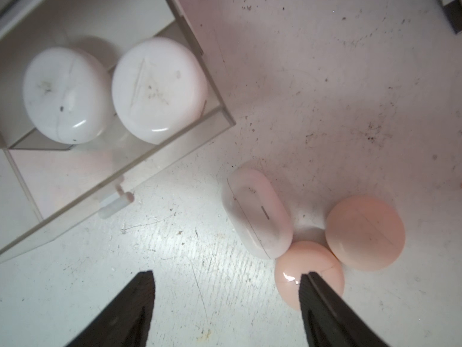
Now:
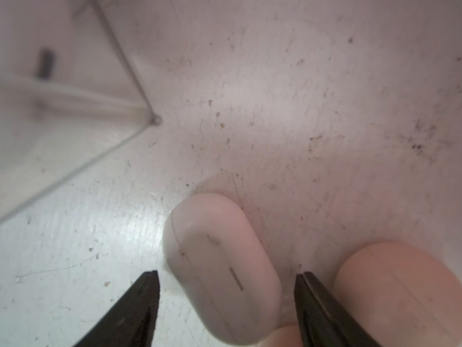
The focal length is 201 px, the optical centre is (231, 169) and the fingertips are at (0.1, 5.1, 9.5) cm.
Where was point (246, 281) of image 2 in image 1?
[271, 214]
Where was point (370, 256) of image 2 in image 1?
[345, 203]
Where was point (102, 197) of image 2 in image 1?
[180, 176]
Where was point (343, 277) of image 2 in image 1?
[330, 218]
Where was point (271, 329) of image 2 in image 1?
[286, 246]
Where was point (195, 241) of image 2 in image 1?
[242, 191]
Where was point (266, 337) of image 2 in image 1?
[283, 253]
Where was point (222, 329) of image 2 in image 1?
[257, 244]
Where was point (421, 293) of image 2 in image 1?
[374, 220]
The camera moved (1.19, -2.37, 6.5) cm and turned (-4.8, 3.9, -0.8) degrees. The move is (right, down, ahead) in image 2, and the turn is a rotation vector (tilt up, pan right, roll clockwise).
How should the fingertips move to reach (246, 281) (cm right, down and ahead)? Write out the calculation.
Same point in image 1: (271, 214)
Lens distortion: small
Without the rotation = (271, 214) rotated by (4.8, -3.9, 0.8) degrees = (256, 197)
Disparity in y = 197 − 281 = -84 px
Pixels from centre = 197 − 169 = 28 px
Depth = (focal length × move down − pixels from centre × move ahead) / disparity = (201 × (-2.37) − 28 × 6.5) / (-84) = (-476.37 − 182) / (-84) = -658.37 / (-84) = 7.8 cm
Right of the camera ≈ 0.6 cm
Down from the camera ≈ 4.1 cm
From the fingertips = (right, down, depth) − fingertips = (0.6, 4.1, 7.8) − (0.1, 5.1, 9.5) = (0.5, -1.0, -1.7) cm
Between the fingers? maybe
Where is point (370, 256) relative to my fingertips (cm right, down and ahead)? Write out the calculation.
Same point in image 1: (345, 203)
Lens distortion: small
Without the rotation = (345, 203) rotated by (4.8, -3.9, 0.8) degrees = (326, 186)
Disparity in y = 186 − 256 = -70 px
Pixels from centre = 186 − 169 = 17 px
Depth = (focal length × move down − pixels from centre × move ahead) / disparity = (201 × (-2.37) − 17 × 6.5) / (-70) = (-476.37 − 110.5) / (-70) = -586.87 / (-70) = 8.4 cm
Right of the camera ≈ 5.9 cm
Down from the camera ≈ 3.4 cm
From the fingertips = (right, down, depth) − fingertips = (5.9, 3.4, 8.4) − (0.1, 5.1, 9.5) = (5.8, -1.7, -1.1) cm
Between the fingers? no
